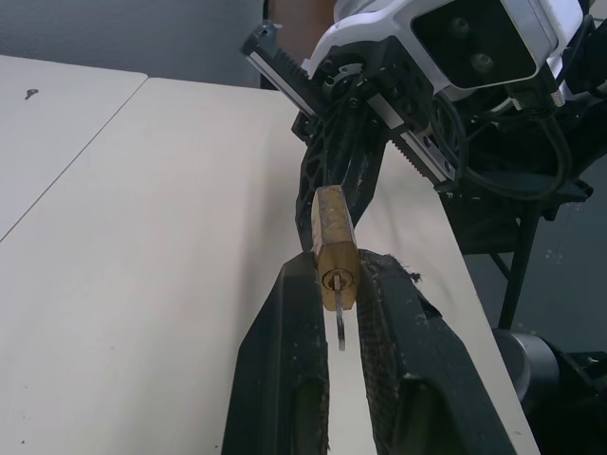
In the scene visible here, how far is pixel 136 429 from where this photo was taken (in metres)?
0.20

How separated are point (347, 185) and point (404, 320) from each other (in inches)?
3.74

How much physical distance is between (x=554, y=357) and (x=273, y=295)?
1.377ft

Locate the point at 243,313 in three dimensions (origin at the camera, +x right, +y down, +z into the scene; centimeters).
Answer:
(-4.2, 5.8, 25.6)

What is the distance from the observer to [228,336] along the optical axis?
24.2cm

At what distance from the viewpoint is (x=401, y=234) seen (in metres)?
0.35

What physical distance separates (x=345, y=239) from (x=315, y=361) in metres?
0.04

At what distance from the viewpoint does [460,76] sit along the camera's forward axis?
15.3cm

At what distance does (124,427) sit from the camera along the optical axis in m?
0.20

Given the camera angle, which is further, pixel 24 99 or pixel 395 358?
pixel 24 99

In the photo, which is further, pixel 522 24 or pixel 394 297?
pixel 522 24

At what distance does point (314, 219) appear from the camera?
11.4 cm

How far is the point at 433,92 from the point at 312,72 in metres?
0.05

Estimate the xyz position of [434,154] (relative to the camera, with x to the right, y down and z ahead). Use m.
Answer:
(0.059, -0.034, 0.168)

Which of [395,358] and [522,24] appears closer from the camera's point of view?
[395,358]

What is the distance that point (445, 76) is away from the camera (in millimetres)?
156

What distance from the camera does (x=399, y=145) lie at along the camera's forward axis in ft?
0.54
